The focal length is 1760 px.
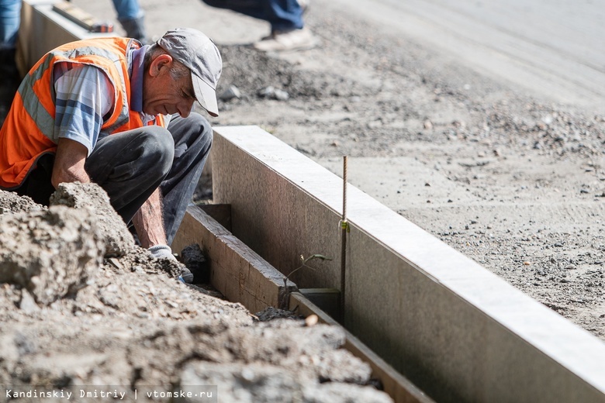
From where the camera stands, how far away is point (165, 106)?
26.1 ft

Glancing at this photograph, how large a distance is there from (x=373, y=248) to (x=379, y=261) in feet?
0.25

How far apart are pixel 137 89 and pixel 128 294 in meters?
1.41

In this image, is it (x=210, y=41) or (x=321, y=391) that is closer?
(x=321, y=391)

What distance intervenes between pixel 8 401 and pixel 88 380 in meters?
0.42

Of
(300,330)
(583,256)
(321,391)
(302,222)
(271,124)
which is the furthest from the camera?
(271,124)

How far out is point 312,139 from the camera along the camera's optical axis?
13.9 m

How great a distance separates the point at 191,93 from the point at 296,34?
1187 centimetres

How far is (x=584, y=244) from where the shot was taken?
9789 millimetres

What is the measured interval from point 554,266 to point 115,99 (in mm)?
2759

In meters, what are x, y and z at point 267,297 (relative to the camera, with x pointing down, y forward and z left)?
(0.43, 7.77, 0.16)

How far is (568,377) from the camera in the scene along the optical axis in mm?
4953

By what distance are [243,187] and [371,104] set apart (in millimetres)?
6694

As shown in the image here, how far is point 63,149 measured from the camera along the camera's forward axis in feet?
24.2

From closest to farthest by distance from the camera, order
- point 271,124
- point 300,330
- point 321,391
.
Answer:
1. point 321,391
2. point 300,330
3. point 271,124

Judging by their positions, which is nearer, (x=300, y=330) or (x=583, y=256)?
(x=300, y=330)

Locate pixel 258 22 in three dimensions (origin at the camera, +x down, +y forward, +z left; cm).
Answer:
(-230, 2256, 56)

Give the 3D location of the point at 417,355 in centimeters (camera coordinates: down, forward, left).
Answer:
(55, 632, -41)

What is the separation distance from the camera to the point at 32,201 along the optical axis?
7617 millimetres

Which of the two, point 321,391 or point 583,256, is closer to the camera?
point 321,391

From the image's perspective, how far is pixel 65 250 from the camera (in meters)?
5.79

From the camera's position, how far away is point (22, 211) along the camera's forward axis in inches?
284

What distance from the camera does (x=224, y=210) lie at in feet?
32.2
